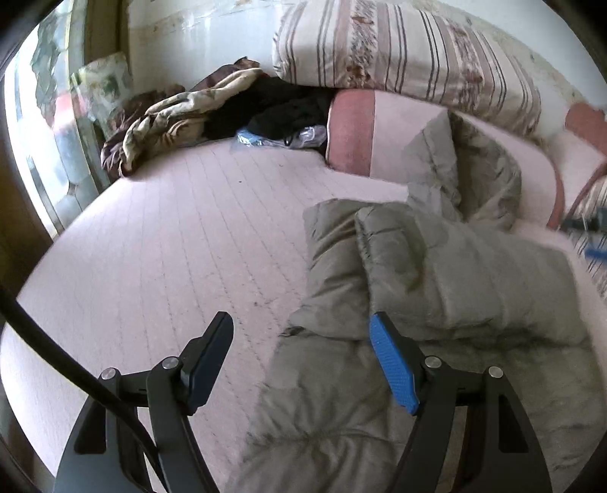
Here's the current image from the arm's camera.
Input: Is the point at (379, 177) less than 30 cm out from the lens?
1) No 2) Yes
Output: 1) No
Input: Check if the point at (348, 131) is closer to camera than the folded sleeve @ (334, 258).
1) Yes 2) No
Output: 2) No
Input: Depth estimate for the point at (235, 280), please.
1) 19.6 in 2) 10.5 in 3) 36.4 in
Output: 2) 10.5 in
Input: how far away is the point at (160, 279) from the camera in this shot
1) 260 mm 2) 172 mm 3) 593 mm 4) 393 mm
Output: 1) 260 mm
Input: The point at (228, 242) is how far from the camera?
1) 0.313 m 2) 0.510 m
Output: 1) 0.313 m
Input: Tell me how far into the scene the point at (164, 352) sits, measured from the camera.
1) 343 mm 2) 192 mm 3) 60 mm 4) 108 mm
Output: 2) 192 mm
